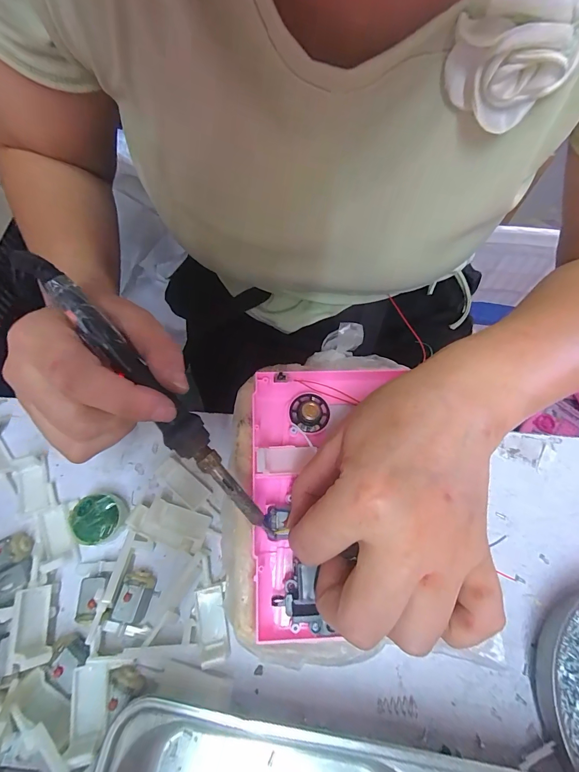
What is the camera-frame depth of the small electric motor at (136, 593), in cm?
22.1
